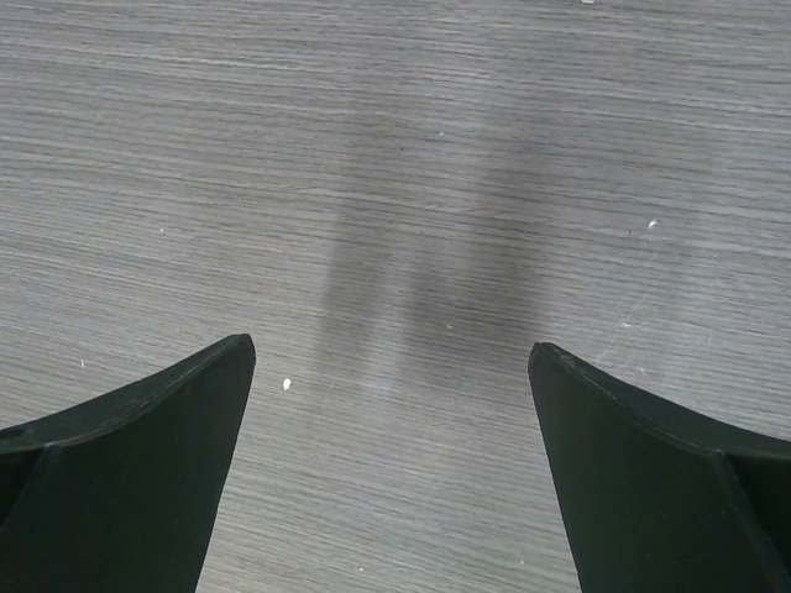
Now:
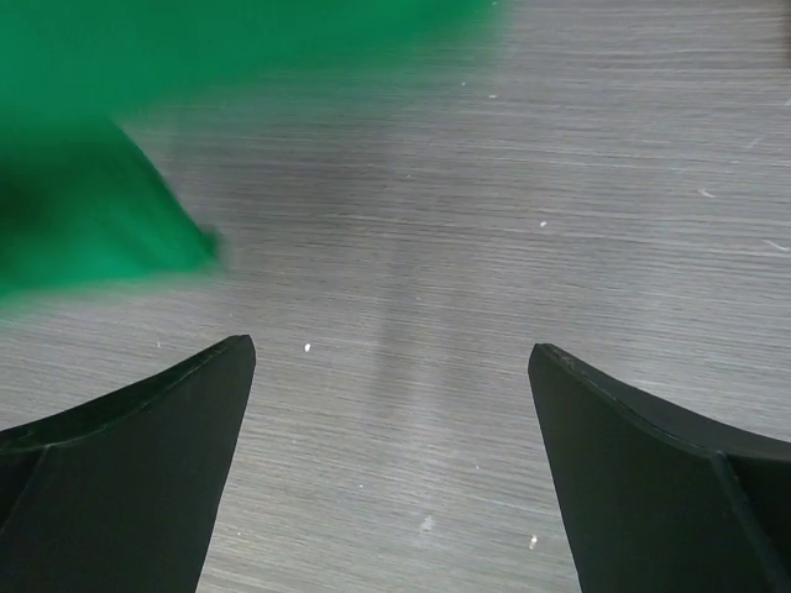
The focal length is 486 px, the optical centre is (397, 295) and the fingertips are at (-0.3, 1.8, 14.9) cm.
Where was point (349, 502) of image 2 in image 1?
[344, 587]
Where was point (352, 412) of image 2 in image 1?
[350, 475]
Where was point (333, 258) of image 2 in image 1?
[323, 258]
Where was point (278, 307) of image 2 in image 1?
[245, 323]
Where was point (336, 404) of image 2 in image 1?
[327, 463]
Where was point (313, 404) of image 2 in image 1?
[296, 460]
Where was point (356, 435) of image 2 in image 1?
[354, 505]
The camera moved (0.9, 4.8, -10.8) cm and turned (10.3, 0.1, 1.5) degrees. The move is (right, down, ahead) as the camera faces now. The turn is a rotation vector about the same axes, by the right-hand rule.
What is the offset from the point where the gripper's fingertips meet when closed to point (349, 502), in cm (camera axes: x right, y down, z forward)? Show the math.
Match in image 1: (344, 587)
Lens distortion: small
Without the rotation = (344, 587) rotated by (-10.3, -0.1, -1.5) degrees = (346, 724)
Disparity in y = 724 - 502 = 222 px
Pixels from centre = 724 - 295 = 429 px
Depth = (focal length × move down - pixels from centre × move ahead) / disparity = (486 × 4.8 - 429 × (-10.8)) / 222 = (2332.8 - (-4633.2)) / 222 = 6966 / 222 = 31.4 cm
Right of the camera = (x - centre x) × depth / focal length = (349 - 397) × 31.4 / 486 = -3.1 cm
Down from the camera = (y - centre y) × depth / focal length = (502 - 295) × 31.4 / 486 = 13.4 cm
From the fingertips = (right, down, depth) - fingertips = (-3.1, 13.4, 31.4) - (-0.3, 1.8, 14.9) = (-2.8, 11.6, 16.5) cm
Between the fingers? no
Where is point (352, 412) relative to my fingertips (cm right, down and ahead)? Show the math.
Match in image 1: (350, 475)
Lens distortion: small
Without the rotation = (350, 475) rotated by (-10.3, -0.1, -1.5) degrees = (351, 584)
Disparity in y = 584 - 412 = 172 px
Pixels from centre = 584 - 295 = 289 px
Depth = (focal length × move down - pixels from centre × move ahead) / disparity = (486 × 4.8 - 289 × (-10.8)) / 172 = (2332.8 - (-3121.2)) / 172 = 5454 / 172 = 31.7 cm
Right of the camera = (x - centre x) × depth / focal length = (352 - 397) × 31.7 / 486 = -2.9 cm
Down from the camera = (y - centre y) × depth / focal length = (412 - 295) × 31.7 / 486 = 7.6 cm
From the fingertips = (right, down, depth) - fingertips = (-2.9, 7.6, 31.7) - (-0.3, 1.8, 14.9) = (-2.6, 5.8, 16.8) cm
Between the fingers? no
